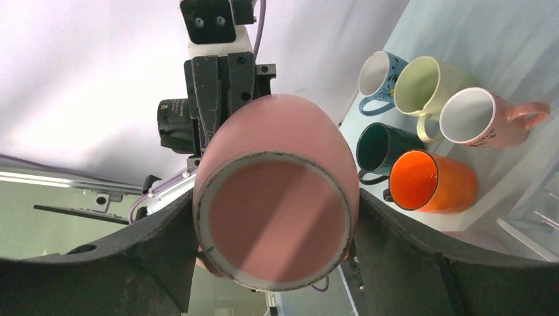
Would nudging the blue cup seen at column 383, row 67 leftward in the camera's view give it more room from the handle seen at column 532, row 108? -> yes
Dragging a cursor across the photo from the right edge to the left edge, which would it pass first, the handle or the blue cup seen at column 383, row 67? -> the handle
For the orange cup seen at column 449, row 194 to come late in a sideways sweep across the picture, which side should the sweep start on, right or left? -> left
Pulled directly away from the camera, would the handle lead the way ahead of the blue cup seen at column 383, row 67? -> no
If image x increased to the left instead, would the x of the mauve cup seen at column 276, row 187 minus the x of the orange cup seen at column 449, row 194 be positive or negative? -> positive
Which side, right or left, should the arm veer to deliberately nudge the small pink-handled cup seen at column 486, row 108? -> right
